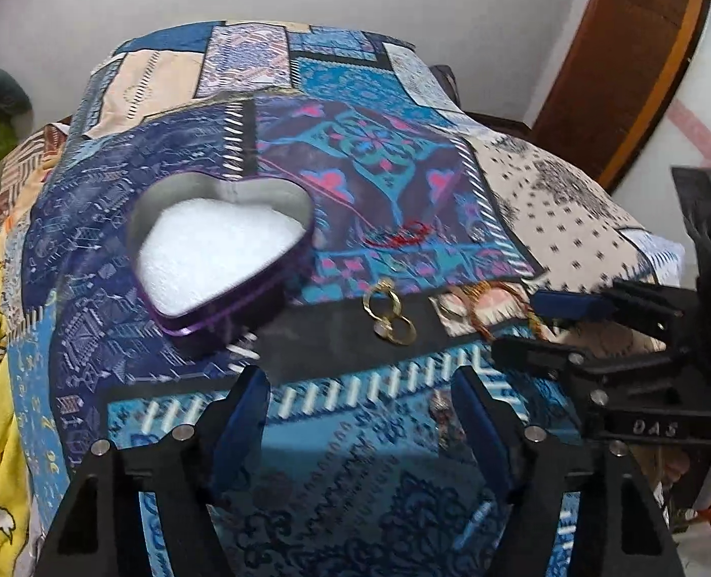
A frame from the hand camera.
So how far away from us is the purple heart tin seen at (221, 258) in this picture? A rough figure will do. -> 13 cm
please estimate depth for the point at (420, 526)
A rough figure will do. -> 10 cm
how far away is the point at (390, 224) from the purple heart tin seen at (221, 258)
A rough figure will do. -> 12 cm
